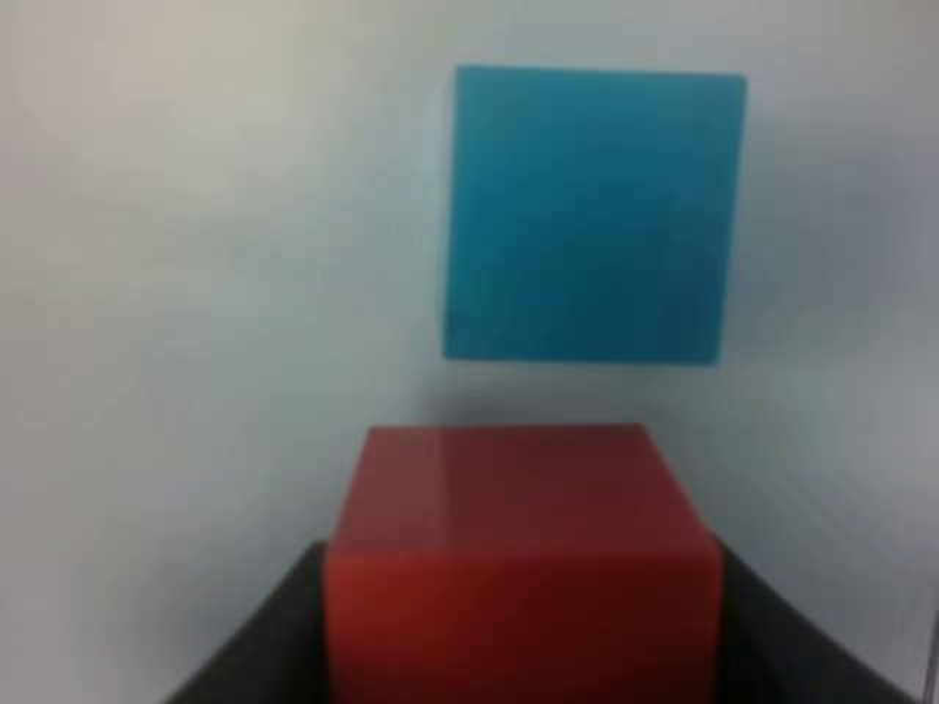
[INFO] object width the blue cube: 4 cm
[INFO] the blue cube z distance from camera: 13 cm
